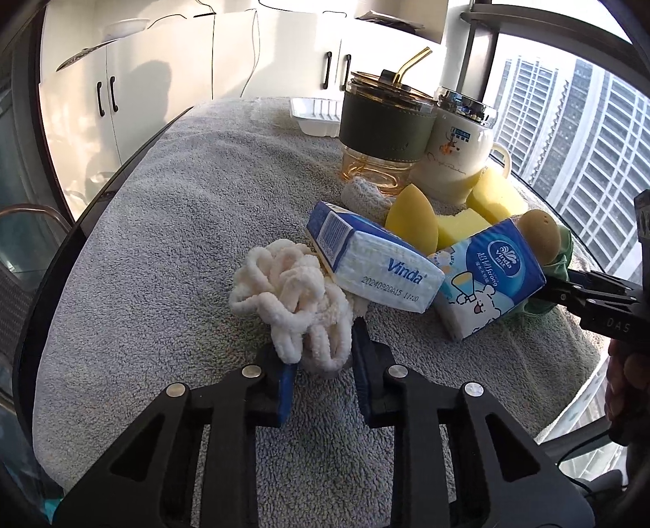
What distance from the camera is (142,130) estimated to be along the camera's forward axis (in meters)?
0.583

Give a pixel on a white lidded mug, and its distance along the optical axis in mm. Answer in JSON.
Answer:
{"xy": [460, 149], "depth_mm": 206}

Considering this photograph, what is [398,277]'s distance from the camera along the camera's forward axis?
0.349 ft

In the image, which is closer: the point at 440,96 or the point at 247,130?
the point at 440,96

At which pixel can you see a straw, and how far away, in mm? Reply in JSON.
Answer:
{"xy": [409, 64], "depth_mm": 168}

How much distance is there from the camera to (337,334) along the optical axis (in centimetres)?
9.6

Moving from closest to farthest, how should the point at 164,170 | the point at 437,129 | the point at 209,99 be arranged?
the point at 437,129
the point at 164,170
the point at 209,99

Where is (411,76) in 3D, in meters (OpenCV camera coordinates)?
(0.298, -0.639, 0.648)

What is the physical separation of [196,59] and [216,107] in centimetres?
26.7

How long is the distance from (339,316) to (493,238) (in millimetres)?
110

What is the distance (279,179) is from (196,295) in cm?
14.4

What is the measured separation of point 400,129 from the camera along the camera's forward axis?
181mm

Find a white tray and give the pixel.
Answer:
[317, 117]

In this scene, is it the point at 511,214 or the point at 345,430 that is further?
the point at 511,214

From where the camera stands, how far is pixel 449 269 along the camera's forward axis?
0.424 feet

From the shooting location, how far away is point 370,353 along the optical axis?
0.296ft

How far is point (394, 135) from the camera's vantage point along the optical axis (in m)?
0.186

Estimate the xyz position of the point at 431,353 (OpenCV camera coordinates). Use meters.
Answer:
(0.061, 0.051, 0.128)

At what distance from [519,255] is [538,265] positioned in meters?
0.017

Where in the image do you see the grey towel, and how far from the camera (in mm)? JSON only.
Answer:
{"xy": [182, 223], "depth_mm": 177}

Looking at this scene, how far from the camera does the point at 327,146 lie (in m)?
0.316
